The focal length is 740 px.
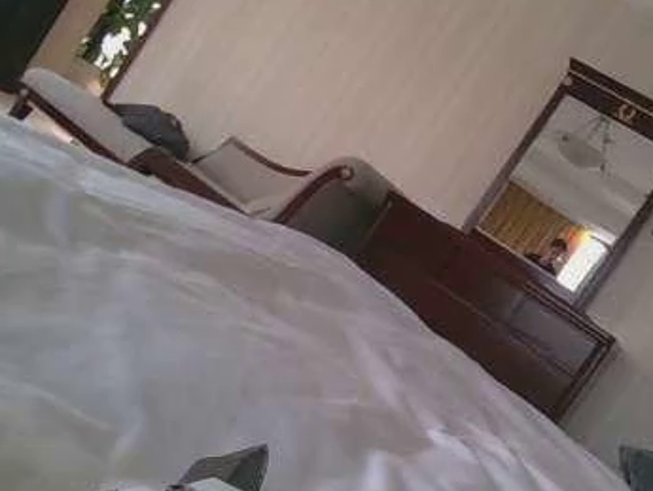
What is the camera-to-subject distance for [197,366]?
20.19 inches

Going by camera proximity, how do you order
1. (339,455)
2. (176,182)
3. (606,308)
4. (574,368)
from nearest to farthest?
(339,455) < (176,182) < (574,368) < (606,308)

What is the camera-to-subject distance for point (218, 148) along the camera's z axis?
163.24 inches

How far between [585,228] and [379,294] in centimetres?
215.7

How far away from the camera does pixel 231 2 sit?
445.3cm

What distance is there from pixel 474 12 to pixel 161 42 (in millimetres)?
1894

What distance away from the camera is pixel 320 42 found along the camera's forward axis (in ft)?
13.62

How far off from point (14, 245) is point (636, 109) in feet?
10.77

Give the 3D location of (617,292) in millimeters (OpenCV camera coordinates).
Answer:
(1326, 214, 3245)

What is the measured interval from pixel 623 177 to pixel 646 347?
78.4 centimetres

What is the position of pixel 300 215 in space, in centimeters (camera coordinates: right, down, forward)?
(-10.4, -12.4, 319.0)

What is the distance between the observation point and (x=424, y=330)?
1414mm

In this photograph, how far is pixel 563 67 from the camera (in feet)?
11.67

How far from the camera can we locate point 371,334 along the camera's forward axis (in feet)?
3.27

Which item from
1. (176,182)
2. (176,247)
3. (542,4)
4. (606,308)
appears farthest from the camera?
(542,4)

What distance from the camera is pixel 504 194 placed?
350.8cm

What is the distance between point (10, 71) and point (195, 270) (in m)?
4.81

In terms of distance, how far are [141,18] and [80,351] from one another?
4.82 m

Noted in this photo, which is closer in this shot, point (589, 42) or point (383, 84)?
point (589, 42)

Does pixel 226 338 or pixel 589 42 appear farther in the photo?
pixel 589 42

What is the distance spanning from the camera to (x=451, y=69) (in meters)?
3.80

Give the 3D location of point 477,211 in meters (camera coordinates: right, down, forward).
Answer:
(0.734, -0.163, 3.543)

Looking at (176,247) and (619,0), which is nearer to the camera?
(176,247)
